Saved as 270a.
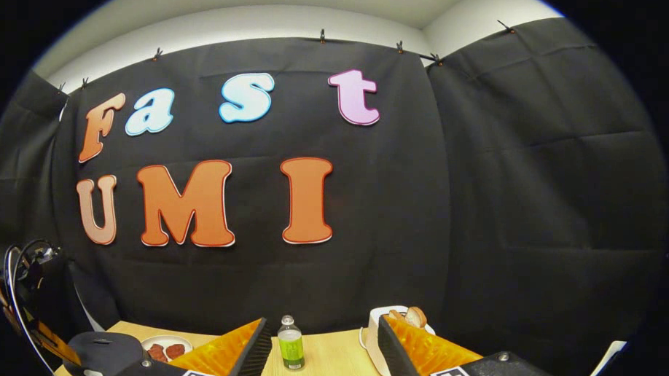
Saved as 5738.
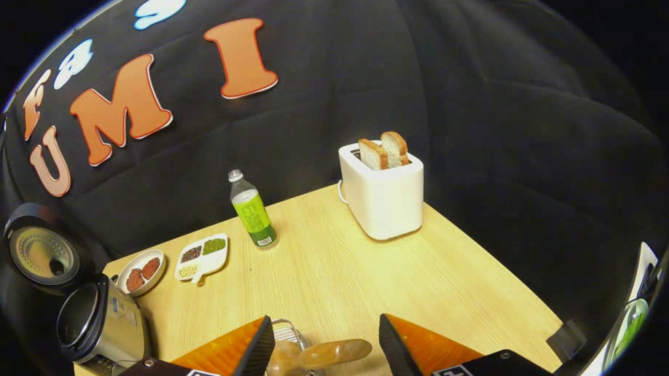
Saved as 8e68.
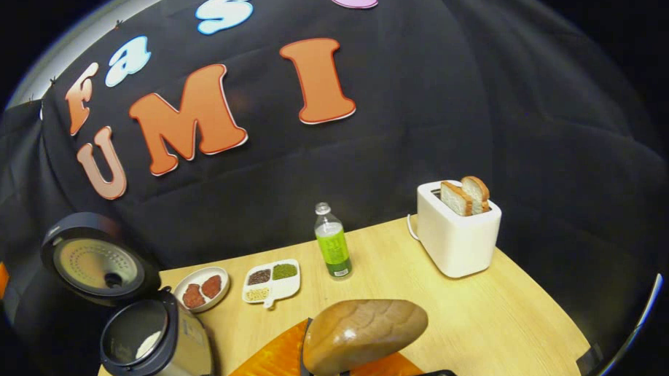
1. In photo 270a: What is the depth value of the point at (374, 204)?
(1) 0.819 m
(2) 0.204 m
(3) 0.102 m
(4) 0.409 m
(1)
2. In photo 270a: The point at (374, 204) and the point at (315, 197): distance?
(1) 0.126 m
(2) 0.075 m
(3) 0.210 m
(3)
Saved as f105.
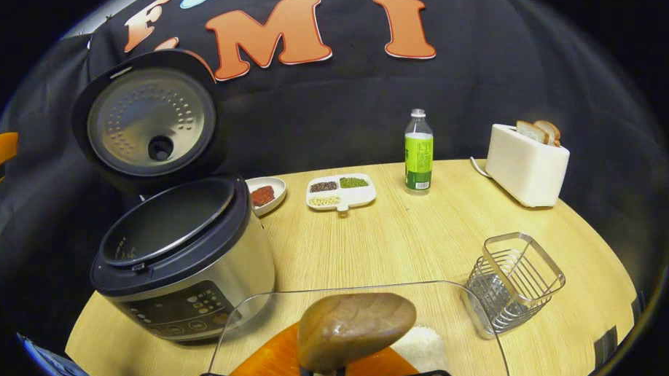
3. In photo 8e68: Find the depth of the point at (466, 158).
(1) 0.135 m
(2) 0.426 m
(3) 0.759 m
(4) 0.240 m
(3)
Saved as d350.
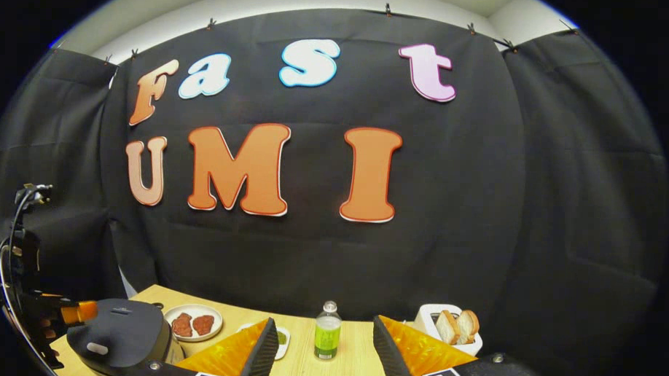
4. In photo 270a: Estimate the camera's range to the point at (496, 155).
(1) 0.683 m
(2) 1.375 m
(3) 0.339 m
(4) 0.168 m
(1)
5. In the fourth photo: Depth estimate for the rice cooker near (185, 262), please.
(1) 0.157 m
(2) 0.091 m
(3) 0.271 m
(1)
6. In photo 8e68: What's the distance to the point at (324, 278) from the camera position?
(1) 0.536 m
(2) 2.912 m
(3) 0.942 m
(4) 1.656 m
(1)
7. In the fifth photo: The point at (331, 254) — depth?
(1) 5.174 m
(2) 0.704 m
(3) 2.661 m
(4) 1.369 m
(2)
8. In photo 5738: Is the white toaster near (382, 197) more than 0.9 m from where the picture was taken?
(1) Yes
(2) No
(2)
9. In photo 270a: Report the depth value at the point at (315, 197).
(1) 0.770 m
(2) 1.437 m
(1)
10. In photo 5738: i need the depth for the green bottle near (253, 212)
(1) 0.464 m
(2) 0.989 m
(1)
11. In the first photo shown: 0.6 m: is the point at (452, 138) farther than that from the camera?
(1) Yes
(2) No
(1)
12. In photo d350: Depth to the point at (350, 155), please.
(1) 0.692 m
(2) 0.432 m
(1)
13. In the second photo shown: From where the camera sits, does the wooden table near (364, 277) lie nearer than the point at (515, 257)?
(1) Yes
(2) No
(1)
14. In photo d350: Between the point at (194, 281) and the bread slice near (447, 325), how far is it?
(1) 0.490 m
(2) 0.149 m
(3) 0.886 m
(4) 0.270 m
(3)
